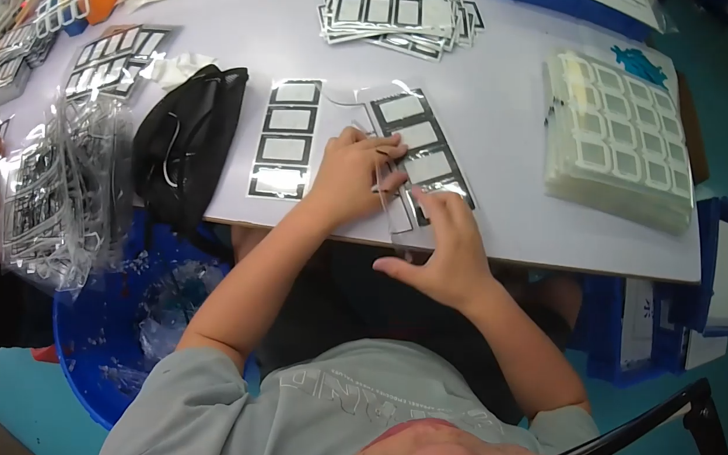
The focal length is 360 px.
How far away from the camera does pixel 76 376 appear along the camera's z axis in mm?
628

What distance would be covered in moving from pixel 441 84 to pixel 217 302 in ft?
1.53

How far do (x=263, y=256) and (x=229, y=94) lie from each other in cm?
27.5

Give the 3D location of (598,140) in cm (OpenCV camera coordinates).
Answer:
(35.6, -12.5, 44.4)

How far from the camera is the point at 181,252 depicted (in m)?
1.08

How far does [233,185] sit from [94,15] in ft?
2.65

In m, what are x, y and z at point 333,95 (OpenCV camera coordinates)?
(-0.044, -0.208, 0.538)

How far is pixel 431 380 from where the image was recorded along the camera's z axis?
41.1 centimetres

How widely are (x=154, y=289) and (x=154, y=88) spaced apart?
0.72 metres

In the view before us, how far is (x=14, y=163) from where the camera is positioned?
17.89 inches

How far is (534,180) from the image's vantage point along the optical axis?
488 mm

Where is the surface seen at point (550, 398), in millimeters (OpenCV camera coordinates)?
(260, 228, 399)

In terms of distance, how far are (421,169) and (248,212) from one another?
254 mm

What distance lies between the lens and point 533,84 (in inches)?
21.20

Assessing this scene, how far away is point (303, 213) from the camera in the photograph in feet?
1.45

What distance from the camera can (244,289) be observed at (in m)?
0.41

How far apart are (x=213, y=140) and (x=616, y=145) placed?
24.91 inches

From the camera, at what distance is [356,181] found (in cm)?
43.9
